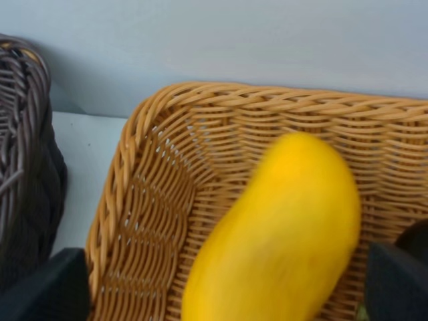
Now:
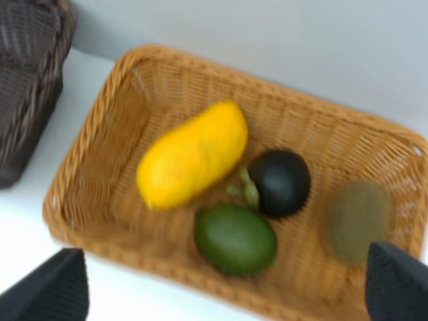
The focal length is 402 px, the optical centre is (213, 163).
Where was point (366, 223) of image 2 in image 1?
out of view
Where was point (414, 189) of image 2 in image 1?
out of view
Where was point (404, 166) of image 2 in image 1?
out of view
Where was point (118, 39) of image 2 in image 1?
[127, 86]
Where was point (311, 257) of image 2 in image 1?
out of view
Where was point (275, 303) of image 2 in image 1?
out of view
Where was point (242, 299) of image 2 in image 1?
out of view
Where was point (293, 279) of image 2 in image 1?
out of view
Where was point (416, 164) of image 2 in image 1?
out of view
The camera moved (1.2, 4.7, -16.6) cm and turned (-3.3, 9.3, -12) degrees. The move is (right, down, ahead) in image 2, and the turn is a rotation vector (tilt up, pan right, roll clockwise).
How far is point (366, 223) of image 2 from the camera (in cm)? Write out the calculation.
Same point in image 1: out of view, so can't triangulate
Estimated depth ≈ 36.8 cm
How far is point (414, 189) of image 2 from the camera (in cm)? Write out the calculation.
Same point in image 1: out of view, so can't triangulate
Estimated depth ≈ 37.5 cm
